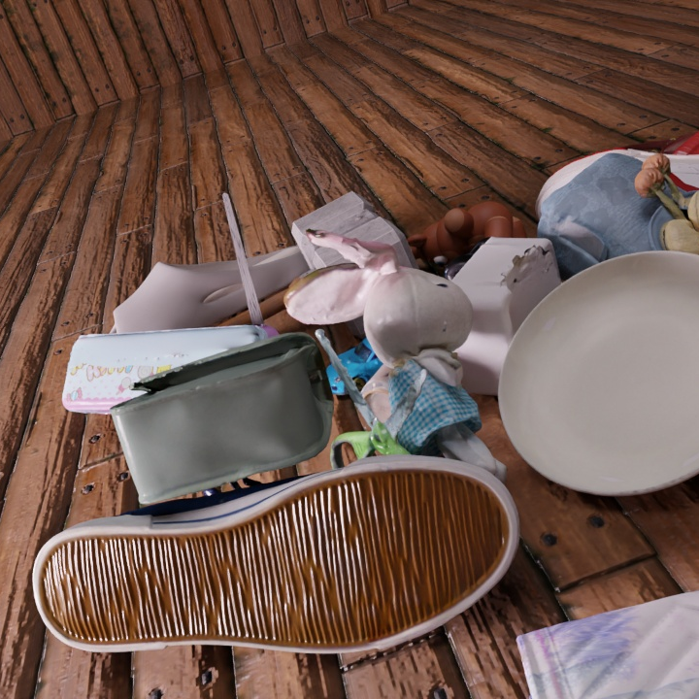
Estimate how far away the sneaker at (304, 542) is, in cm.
55.5
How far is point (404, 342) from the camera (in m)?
0.552
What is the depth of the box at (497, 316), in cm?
68.5
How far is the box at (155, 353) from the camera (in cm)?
78.9
